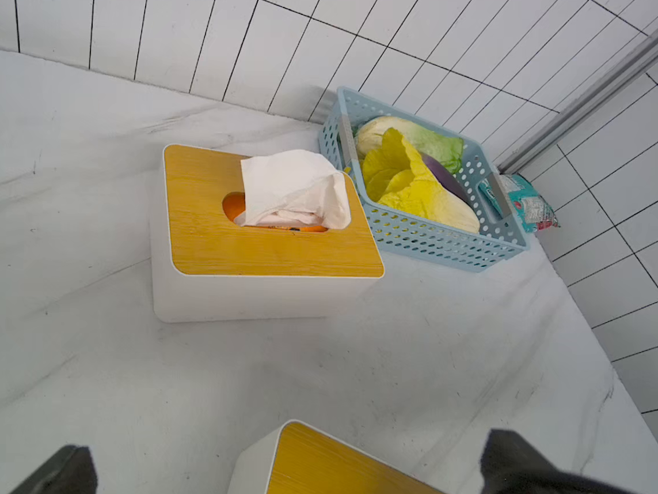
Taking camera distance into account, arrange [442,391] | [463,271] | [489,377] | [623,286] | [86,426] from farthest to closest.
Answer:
1. [623,286]
2. [463,271]
3. [489,377]
4. [442,391]
5. [86,426]

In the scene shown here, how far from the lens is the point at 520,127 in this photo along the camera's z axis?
878 millimetres

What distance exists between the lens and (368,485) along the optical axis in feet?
0.908

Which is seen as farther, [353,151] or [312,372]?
[353,151]

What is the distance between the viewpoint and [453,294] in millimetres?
599

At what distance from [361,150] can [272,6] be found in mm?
218

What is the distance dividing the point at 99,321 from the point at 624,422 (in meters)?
0.740

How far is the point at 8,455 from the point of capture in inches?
9.33

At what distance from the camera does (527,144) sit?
3.027ft

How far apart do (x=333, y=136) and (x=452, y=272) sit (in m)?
0.262

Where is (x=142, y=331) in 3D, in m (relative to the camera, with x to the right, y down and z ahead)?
(-0.168, 0.071, 0.327)

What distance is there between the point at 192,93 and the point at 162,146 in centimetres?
14.1

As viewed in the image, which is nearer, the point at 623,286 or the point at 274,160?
the point at 274,160

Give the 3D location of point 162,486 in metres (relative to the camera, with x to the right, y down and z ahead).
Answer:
(-0.128, 0.171, 0.283)

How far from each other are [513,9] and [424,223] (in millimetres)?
361

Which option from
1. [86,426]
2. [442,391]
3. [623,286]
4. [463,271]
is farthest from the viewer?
[623,286]

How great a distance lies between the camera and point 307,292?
0.372 metres

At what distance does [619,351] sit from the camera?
778mm

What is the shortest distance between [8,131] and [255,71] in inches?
13.04

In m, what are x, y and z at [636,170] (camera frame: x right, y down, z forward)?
(0.523, -0.127, 0.774)

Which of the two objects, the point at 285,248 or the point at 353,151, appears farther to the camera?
the point at 353,151

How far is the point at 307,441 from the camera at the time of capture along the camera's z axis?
0.266 metres

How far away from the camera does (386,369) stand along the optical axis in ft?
1.514
